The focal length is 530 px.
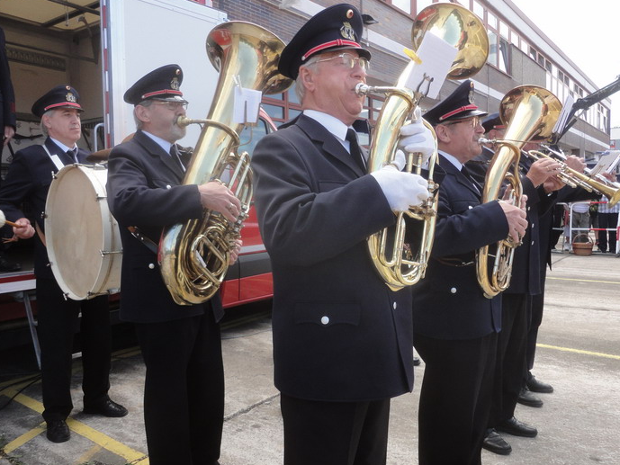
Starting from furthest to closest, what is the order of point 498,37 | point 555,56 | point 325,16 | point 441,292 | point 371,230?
point 555,56, point 498,37, point 441,292, point 325,16, point 371,230

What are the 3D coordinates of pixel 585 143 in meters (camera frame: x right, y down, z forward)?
(18.75, -6.07, 36.02)

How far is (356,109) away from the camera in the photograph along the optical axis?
5.66ft

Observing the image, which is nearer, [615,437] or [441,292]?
[441,292]

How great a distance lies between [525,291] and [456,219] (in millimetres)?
1297

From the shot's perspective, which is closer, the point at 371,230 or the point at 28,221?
the point at 371,230

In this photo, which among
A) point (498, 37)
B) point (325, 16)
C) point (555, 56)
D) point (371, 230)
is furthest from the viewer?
point (555, 56)

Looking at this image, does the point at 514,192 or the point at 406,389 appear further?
the point at 514,192

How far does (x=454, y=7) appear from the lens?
2.72 meters

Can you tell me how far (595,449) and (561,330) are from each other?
2.81 metres

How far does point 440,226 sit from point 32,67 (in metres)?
6.52

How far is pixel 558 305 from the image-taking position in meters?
6.93

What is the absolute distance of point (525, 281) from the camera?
3.16m

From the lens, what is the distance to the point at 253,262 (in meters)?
5.00

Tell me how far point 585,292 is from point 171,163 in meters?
7.10

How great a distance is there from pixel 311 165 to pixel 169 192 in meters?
0.82

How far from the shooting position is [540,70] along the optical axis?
27.0 m

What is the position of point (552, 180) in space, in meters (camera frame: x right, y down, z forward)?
(1.52, -0.33, 3.33)

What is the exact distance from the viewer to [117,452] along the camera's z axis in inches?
118

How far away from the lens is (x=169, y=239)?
2264 mm

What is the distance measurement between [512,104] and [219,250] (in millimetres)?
2075

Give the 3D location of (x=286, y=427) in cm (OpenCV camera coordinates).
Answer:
(-7, 62, 168)

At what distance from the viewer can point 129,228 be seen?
245cm
